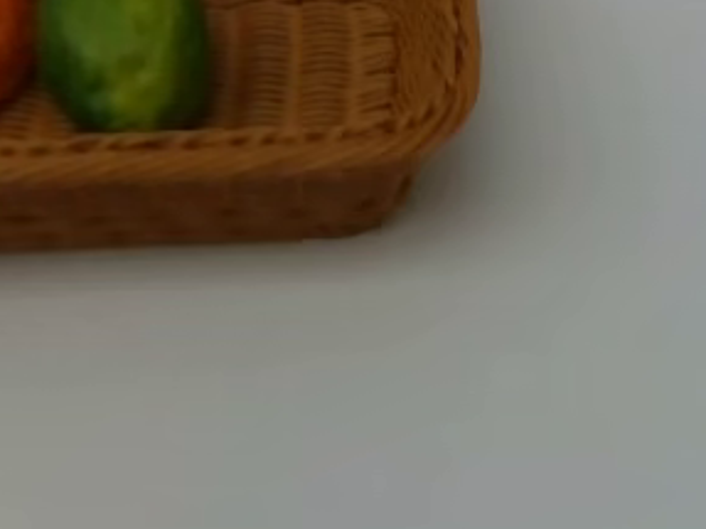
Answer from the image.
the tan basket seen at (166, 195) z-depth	50 centimetres
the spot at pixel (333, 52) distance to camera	61 centimetres
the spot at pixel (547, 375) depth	48 centimetres
